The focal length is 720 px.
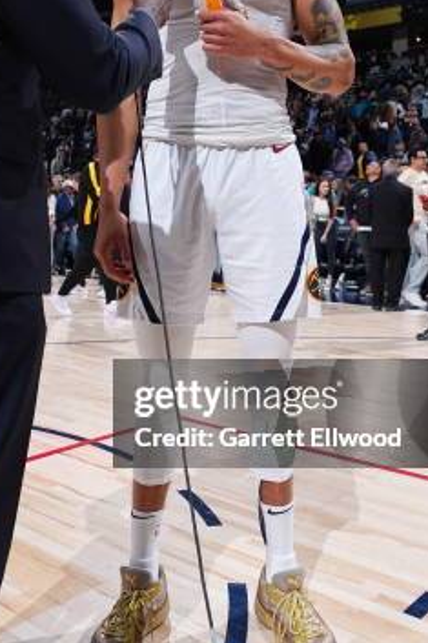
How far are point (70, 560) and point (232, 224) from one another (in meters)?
1.25

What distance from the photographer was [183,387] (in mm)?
2310

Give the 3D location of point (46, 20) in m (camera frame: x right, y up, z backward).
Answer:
(-0.26, 0.46, -1.06)

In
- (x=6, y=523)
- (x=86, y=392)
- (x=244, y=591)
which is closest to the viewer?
(x=6, y=523)

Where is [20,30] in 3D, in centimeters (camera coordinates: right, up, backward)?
(-30, 45, -107)

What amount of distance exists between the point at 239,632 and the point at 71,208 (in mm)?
9315

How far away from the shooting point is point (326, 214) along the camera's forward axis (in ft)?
33.1

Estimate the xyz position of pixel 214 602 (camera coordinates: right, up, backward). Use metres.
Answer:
(0.00, -0.78, -2.14)

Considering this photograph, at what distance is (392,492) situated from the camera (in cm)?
297

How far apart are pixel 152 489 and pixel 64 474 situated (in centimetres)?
128

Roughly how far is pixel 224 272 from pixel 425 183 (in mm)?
6978

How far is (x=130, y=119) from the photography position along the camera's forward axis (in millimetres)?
1934

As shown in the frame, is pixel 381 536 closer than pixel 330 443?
Yes

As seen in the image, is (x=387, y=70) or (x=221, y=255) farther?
(x=387, y=70)

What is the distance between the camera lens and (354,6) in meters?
23.5

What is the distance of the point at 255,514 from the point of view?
108 inches

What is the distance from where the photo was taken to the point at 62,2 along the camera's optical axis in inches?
41.7

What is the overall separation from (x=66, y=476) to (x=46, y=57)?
7.57 feet

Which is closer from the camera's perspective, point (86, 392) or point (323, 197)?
point (86, 392)

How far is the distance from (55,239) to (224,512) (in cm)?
895

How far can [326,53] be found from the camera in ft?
6.01

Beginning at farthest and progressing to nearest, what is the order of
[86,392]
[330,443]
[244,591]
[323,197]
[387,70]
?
[387,70] > [323,197] > [86,392] > [330,443] > [244,591]

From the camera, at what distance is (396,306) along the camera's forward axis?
28.4 feet
